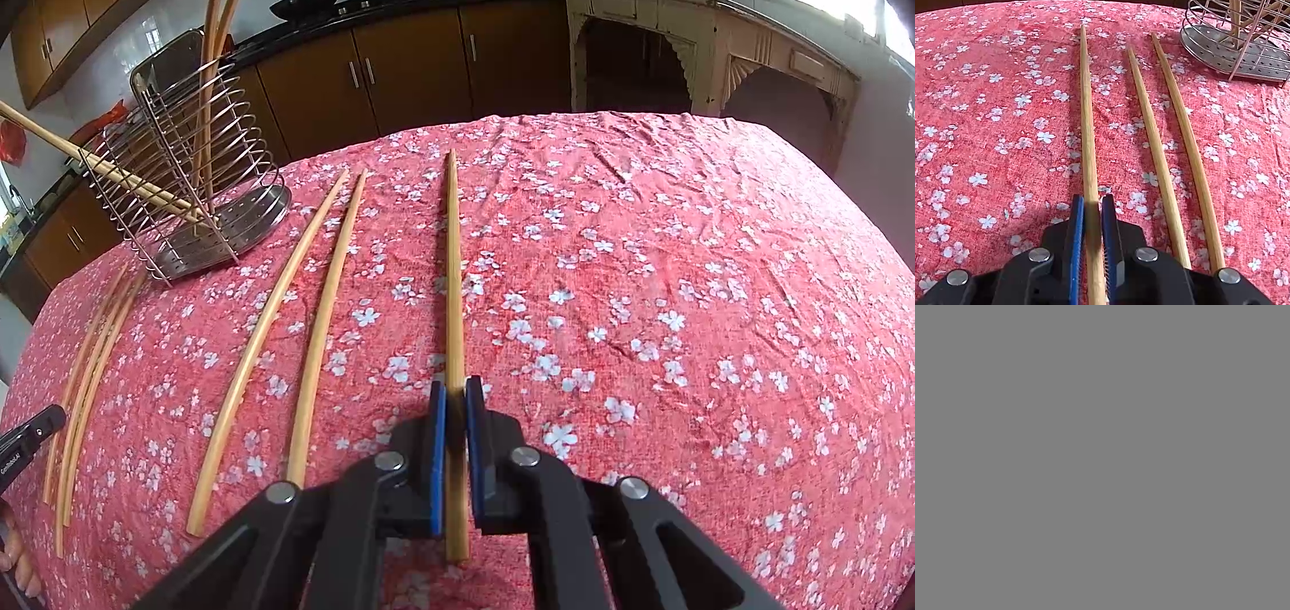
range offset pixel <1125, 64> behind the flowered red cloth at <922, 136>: 6.3 cm
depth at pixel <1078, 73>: 19.2 cm
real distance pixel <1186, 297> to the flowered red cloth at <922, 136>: 16.8 cm
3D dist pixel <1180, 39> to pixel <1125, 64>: 8.2 cm
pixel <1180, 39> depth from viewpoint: 24.3 cm
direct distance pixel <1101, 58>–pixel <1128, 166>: 10.5 cm
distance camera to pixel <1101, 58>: 20.7 cm
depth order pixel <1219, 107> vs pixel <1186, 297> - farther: pixel <1219, 107>
